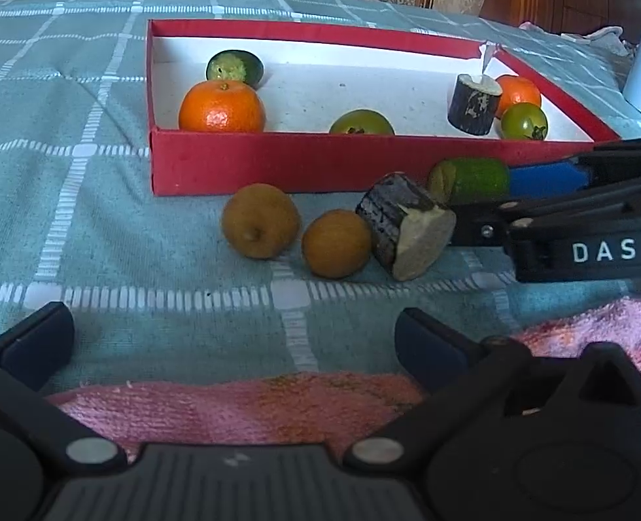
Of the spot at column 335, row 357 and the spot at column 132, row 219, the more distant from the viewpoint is the spot at column 132, row 219.
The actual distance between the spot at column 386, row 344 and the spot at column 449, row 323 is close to 2.9 cm.
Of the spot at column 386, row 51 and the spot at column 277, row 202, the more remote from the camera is the spot at column 386, row 51.
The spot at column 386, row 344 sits 17.1 cm from the camera.
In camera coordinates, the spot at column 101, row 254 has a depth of 17.4 cm.
